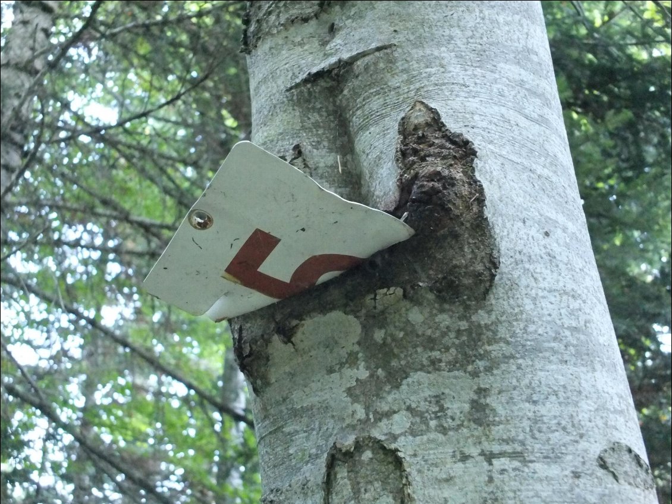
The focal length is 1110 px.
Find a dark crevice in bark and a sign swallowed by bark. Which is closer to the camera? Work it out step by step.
Dark crevice in bark: at (338, 66), depth: about 69.6 cm
Sign swallowed by bark: at (263, 238), depth: about 59.3 cm
Depths: 59.3 < 69.6
Answer: sign swallowed by bark
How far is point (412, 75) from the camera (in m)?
0.66
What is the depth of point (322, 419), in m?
0.58
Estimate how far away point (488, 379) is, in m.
0.55
